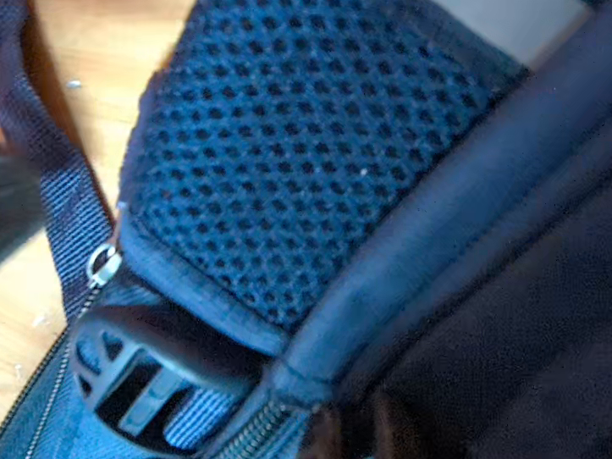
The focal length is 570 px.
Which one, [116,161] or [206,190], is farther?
[116,161]

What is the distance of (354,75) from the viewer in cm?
7.9

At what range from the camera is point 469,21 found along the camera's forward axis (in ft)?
0.237

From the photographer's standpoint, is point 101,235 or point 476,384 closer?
point 476,384

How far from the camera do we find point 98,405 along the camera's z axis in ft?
0.388

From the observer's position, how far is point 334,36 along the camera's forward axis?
77 millimetres

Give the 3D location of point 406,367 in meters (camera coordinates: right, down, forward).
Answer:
(0.016, 0.019, 0.092)

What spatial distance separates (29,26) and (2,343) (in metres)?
0.096

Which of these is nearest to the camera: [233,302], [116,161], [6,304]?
[233,302]

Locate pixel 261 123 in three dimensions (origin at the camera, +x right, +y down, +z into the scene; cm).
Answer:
(-0.7, -1.5, 8.6)

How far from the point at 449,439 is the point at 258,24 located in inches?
2.53

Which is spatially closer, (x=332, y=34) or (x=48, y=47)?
(x=332, y=34)

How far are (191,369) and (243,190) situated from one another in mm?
32

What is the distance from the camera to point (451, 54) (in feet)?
0.244

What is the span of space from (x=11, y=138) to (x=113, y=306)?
0.272 ft

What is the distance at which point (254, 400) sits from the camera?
0.108 metres

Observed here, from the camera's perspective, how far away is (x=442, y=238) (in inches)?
3.33

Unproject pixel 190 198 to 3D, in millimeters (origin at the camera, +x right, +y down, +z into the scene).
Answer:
(-19, -5, 96)

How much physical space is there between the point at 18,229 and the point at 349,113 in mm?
70

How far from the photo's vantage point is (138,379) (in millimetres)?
114

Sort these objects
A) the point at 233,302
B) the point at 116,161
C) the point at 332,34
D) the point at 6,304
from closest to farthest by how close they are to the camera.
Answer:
the point at 332,34 < the point at 233,302 < the point at 116,161 < the point at 6,304

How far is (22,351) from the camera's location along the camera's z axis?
0.643 feet
